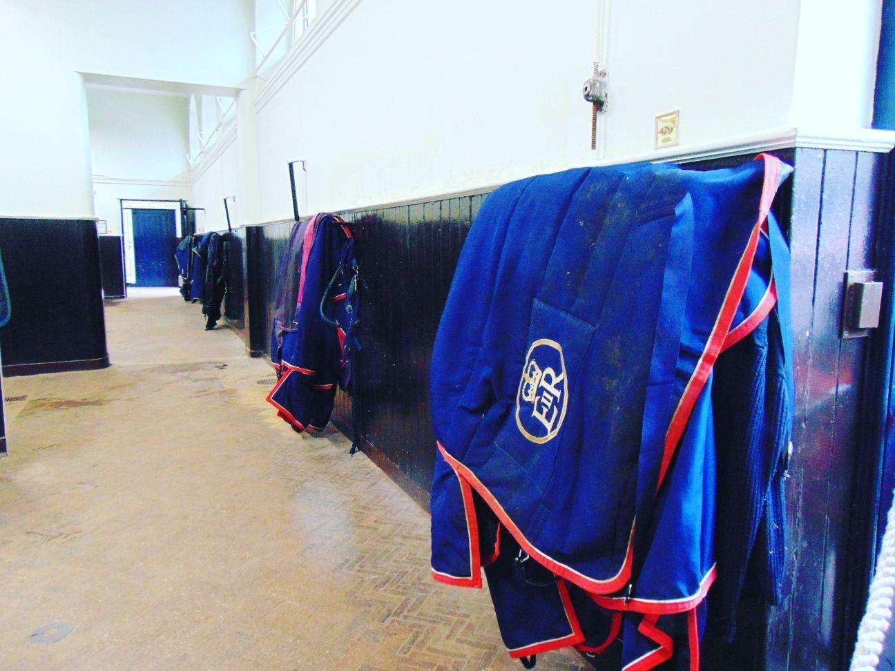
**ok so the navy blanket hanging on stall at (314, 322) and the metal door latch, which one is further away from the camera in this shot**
Depth comparison of the navy blanket hanging on stall at (314, 322) and the metal door latch: the farther is the navy blanket hanging on stall.

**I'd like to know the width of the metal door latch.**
The true width of the metal door latch is 8 centimeters.

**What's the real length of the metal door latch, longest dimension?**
The physical length of the metal door latch comes to roughly 14 centimeters.

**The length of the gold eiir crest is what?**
A ruler laid along the gold eiir crest would read about 20 centimeters.

